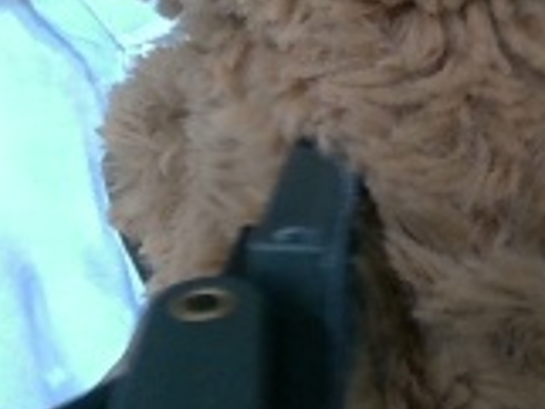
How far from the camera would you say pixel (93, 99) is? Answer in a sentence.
Measured from the camera, pixel (93, 99) is 290 mm away.
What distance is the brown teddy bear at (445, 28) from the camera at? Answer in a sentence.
The brown teddy bear at (445, 28) appears at a camera distance of 91 mm.
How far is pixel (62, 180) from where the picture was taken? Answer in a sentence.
Pixel (62, 180) sits 288 mm from the camera.
